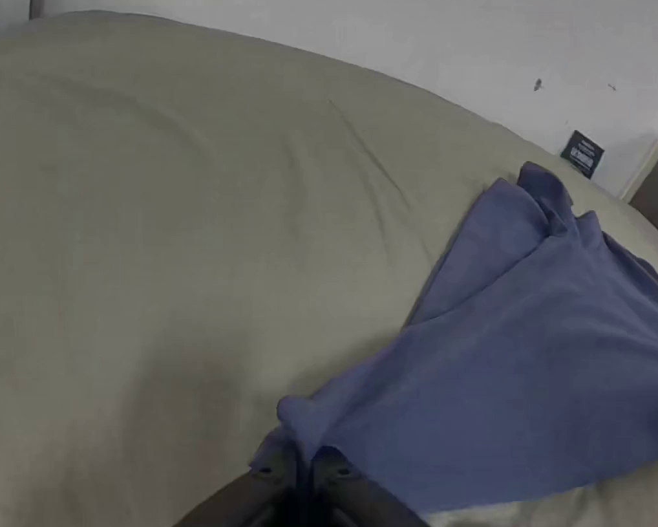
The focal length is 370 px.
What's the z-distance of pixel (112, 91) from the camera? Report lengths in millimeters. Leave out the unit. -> 321
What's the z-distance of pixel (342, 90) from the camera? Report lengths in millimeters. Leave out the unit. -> 583
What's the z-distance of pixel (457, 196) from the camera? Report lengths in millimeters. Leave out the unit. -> 372
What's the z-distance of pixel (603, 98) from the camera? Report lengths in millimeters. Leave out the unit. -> 960
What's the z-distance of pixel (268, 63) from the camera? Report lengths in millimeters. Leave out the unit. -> 601
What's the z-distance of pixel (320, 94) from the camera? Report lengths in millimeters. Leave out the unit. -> 508
